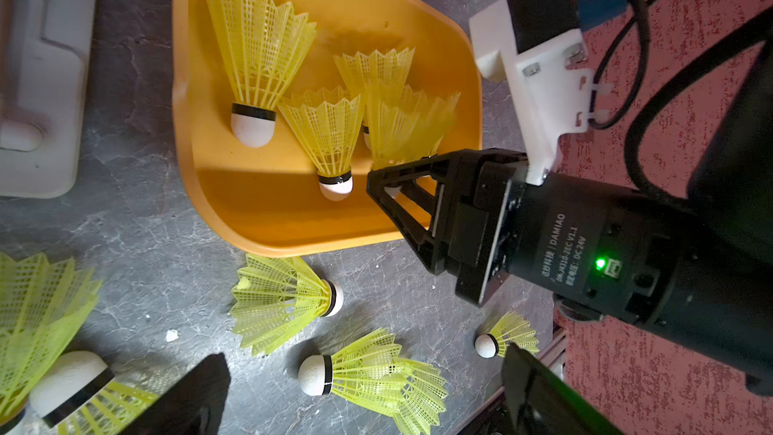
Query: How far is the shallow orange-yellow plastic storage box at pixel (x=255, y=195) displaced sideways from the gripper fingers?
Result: It's 7.9cm to the left.
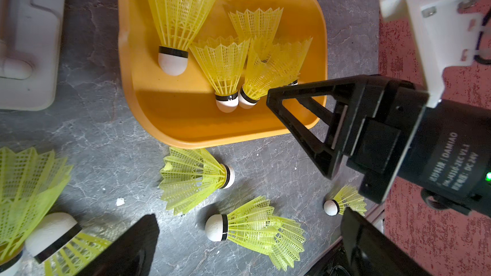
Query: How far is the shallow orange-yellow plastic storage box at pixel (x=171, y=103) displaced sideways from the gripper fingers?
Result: It's 8.2cm to the left.
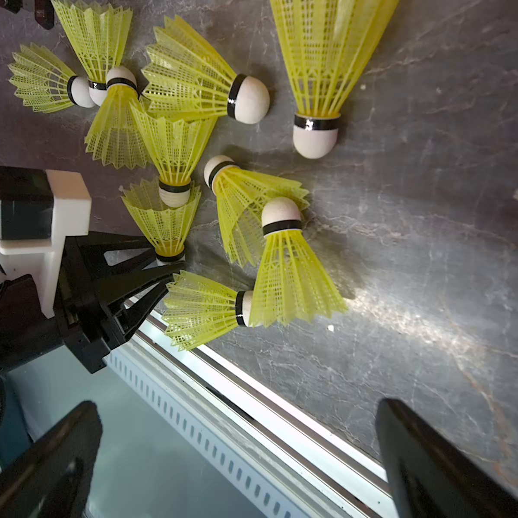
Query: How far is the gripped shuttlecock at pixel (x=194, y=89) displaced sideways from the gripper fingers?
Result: It's 3.0cm to the left.
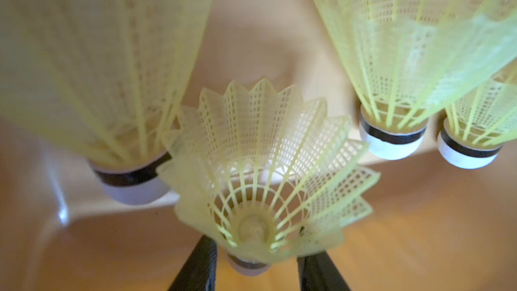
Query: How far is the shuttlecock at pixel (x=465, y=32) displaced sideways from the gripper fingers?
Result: It's 4.9cm to the right.
